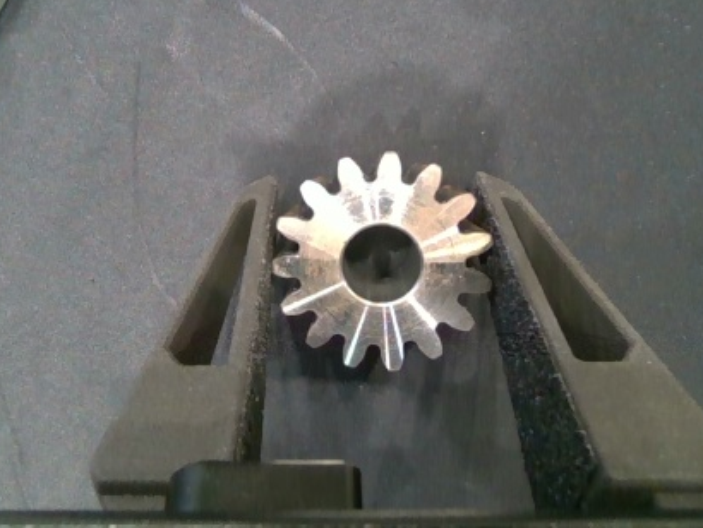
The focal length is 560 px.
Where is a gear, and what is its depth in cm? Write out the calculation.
Location: (384, 276)
Edge pixels: (379, 346), (386, 153)
Size in the image = sqrt((386 - 379)^2 + (346 - 153)^2) = 193 px
Physical size ≈ 3.8 cm
Depth = focal length * physical size / size in the image = 560 * 3.8 / 193 = 11.0 cm
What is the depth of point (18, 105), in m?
0.13
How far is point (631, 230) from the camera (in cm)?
11.9
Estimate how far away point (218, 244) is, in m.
0.10
